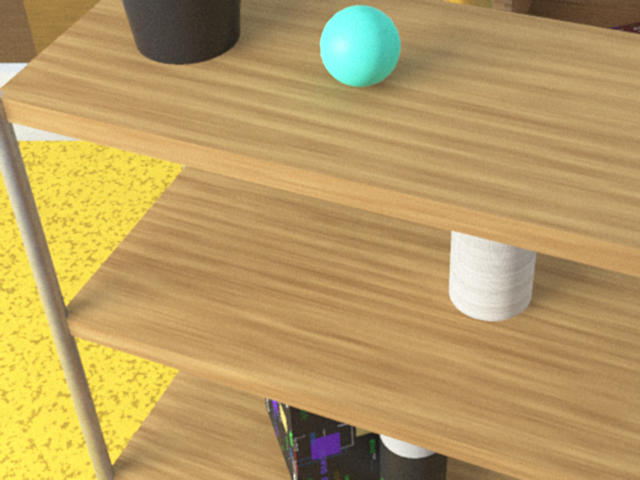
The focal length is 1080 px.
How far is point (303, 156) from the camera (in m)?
0.504
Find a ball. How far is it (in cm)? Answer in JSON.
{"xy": [360, 46], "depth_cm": 51.6}
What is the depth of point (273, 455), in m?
0.776
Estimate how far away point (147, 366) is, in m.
1.086
